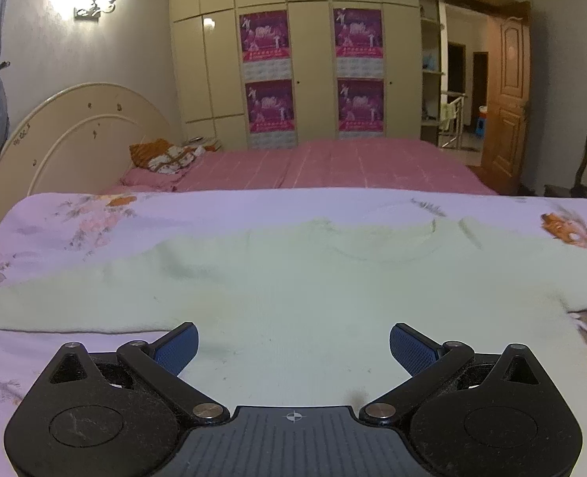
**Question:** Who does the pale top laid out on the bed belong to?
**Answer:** Can't tell from the photo

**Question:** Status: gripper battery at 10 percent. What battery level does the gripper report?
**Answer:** The gripper battery is at 10 percent.

**Question:** Check: the pale green knitted long-sleeved sweater at 295,290 nearer than 0.38 ft to camera? Write 1 for yes and 0 for no.
**Answer:** 0

**Question:** Which one is less deep in the scene, the lilac floral cover at 77,226 or point 272,150?
**Answer:** lilac floral cover at 77,226

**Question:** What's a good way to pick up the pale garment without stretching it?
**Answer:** Gather it gently with both grippers

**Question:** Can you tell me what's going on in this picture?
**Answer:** A pale long-sleeved garment lies spread out on a bed with a floral cover, with black gripper parts in front and cupboards with floral panels behind.

**Question:** How far is point 179,47 from where the picture was taken (feet)?
**Answer:** 6.5

